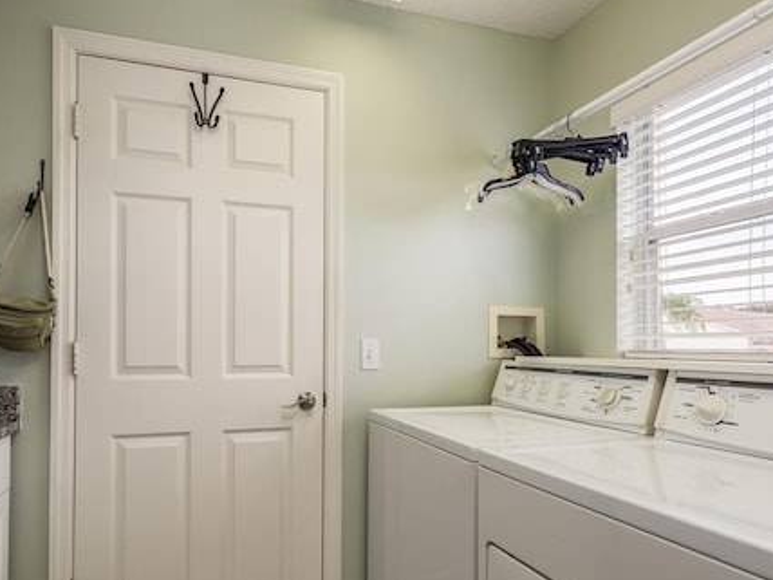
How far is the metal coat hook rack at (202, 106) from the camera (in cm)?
170.3
